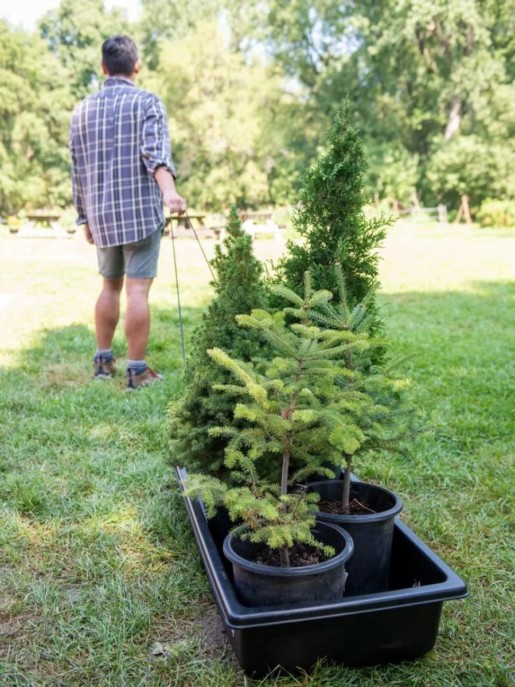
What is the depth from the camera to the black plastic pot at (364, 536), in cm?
179.0
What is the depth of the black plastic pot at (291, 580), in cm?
154.8
